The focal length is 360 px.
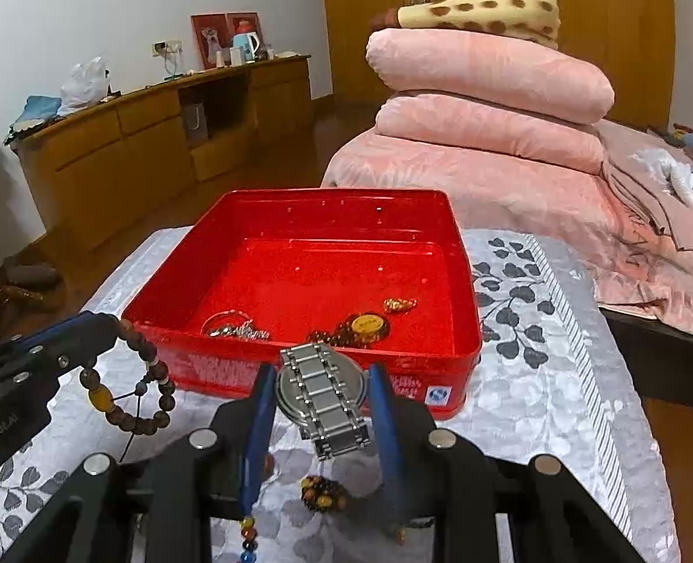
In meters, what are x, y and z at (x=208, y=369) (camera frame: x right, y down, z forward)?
(-0.093, 0.060, 0.226)

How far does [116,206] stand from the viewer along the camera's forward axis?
1.379m

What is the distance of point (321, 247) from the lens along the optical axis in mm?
406

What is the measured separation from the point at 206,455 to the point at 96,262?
5.491 feet

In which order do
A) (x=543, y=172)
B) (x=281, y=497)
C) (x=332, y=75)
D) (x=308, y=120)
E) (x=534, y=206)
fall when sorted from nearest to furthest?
1. (x=281, y=497)
2. (x=534, y=206)
3. (x=543, y=172)
4. (x=308, y=120)
5. (x=332, y=75)

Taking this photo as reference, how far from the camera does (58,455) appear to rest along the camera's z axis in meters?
0.189

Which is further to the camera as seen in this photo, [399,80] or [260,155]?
[260,155]

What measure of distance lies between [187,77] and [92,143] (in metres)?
0.648

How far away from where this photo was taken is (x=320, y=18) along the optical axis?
10.216ft

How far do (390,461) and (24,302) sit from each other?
1642 millimetres

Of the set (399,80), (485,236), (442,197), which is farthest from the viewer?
(399,80)

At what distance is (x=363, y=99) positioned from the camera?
3604 millimetres

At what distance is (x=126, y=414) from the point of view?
0.526 feet

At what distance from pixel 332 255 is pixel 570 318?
0.846ft

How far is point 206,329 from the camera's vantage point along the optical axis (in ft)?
1.002

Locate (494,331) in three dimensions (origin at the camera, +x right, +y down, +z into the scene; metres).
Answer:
(0.129, 0.043, 0.290)

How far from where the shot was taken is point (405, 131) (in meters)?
0.875

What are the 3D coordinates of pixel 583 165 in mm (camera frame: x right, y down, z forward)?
(604, -293, 725)

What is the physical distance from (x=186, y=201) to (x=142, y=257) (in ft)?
4.726

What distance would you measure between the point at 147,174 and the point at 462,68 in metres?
1.462

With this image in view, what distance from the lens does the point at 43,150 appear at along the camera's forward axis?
984 millimetres

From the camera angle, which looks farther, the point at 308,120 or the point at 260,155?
the point at 308,120
